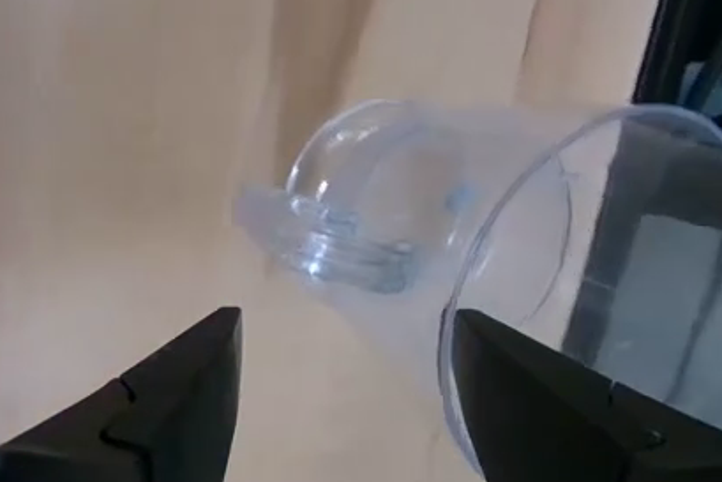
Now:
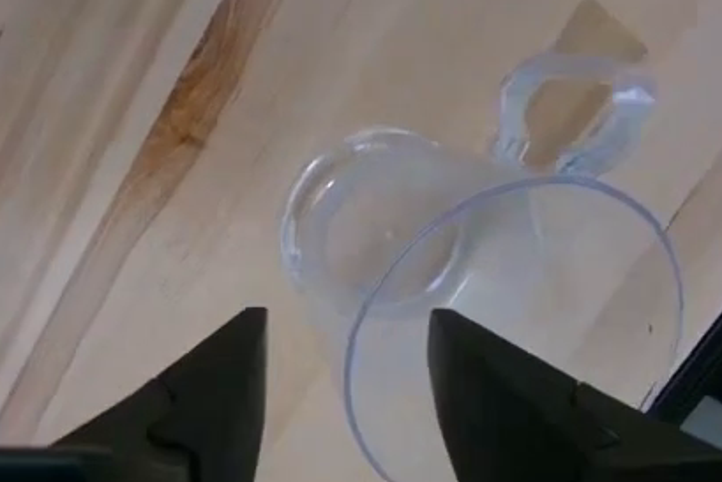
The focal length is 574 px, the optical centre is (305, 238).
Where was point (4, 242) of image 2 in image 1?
out of view
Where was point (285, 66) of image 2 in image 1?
out of view
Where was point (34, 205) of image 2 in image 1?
out of view
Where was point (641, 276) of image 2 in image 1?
[517, 122]
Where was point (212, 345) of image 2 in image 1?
on the gripper
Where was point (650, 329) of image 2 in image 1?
[553, 175]
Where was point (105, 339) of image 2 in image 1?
out of view
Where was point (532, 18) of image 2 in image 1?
out of view
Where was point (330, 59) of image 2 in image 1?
[14, 18]
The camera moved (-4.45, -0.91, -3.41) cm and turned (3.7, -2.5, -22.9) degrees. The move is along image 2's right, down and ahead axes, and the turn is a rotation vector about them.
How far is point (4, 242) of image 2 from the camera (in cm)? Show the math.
Match in image 1: out of view, so can't triangulate
Depth by eye ≈ 16.1 cm
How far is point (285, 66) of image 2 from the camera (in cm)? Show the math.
Match in image 1: out of view, so can't triangulate
Depth by eye ≈ 16.5 cm
